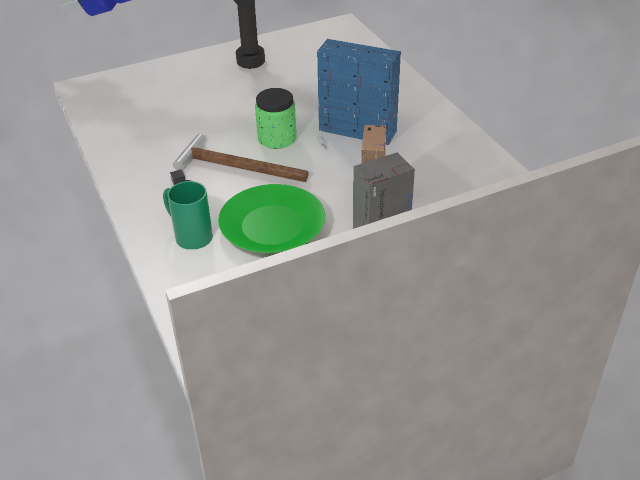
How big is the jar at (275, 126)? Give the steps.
True span ≈ 13.0 cm
Edges: (274, 88), (277, 148)
Span in pixels = sqrt((277 - 274)^2 + (148 - 88)^2) = 60 px
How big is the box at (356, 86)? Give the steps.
True span ≈ 20.9 cm
Edges: (354, 137), (359, 44)
Span in pixels = sqrt((359 - 354)^2 + (137 - 44)^2) = 93 px
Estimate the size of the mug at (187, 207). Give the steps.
True span ≈ 12.9 cm
Edges: (182, 182), (195, 248)
Span in pixels = sqrt((195 - 182)^2 + (248 - 182)^2) = 67 px
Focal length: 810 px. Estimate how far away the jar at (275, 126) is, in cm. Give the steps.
Depth = focal length * true span / span in pixels = 810 * 13.0 / 60 = 175.5 cm
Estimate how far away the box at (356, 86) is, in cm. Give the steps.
Depth = focal length * true span / span in pixels = 810 * 20.9 / 93 = 182.0 cm
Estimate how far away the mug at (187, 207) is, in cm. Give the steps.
Depth = focal length * true span / span in pixels = 810 * 12.9 / 67 = 156.0 cm
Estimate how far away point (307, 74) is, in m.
2.042
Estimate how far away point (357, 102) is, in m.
1.761
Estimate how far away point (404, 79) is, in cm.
201.4
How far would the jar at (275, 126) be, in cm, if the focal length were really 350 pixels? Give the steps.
Depth = focal length * true span / span in pixels = 350 * 13.0 / 60 = 75.8 cm
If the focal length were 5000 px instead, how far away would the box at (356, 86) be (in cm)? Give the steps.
Depth = focal length * true span / span in pixels = 5000 * 20.9 / 93 = 1123.7 cm
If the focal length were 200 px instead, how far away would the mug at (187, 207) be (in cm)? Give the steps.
Depth = focal length * true span / span in pixels = 200 * 12.9 / 67 = 38.5 cm
